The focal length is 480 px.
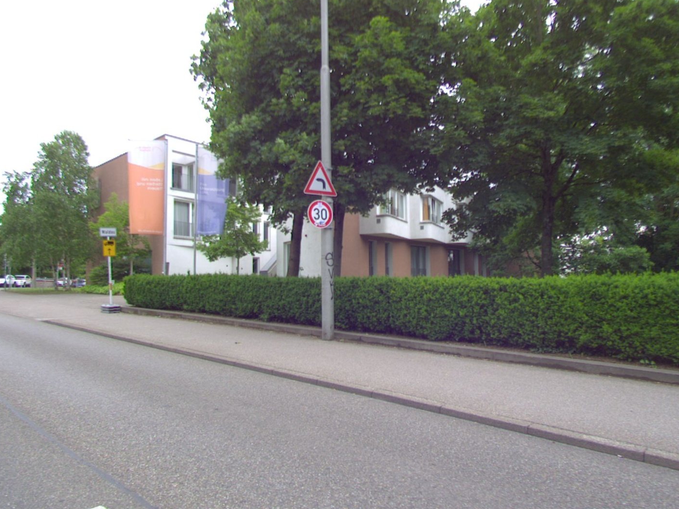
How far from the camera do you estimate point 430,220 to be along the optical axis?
30158mm

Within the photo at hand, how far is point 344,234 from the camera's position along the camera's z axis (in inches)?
1030

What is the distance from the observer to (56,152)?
34566 mm

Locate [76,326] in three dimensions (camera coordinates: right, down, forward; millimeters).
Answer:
(-7251, 1932, 13396)

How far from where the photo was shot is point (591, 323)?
7349mm

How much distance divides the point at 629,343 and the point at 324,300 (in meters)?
6.35

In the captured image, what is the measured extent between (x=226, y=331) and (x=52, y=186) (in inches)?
1105

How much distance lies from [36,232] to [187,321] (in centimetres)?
2650

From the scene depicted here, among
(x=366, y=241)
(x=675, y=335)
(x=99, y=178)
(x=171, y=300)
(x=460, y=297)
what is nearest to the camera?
(x=675, y=335)

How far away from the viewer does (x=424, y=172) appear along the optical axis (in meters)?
13.5

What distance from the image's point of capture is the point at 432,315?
9.38m

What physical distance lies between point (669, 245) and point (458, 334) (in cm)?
2889

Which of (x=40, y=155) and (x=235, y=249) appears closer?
(x=235, y=249)

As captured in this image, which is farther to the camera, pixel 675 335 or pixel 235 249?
pixel 235 249

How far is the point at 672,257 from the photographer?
1187 inches

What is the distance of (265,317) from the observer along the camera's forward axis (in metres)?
13.0

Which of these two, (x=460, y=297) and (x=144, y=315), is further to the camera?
(x=144, y=315)

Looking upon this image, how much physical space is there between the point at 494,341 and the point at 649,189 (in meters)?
10.5

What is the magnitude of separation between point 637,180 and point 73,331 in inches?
618

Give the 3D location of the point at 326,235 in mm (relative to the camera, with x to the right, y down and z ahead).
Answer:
(-653, -956, 25159)

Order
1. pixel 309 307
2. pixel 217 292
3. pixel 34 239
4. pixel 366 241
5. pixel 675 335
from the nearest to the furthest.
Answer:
1. pixel 675 335
2. pixel 309 307
3. pixel 217 292
4. pixel 366 241
5. pixel 34 239

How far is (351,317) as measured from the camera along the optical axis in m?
11.1

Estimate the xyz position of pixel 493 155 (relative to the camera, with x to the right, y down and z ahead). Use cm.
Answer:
(435, -272, 1360)
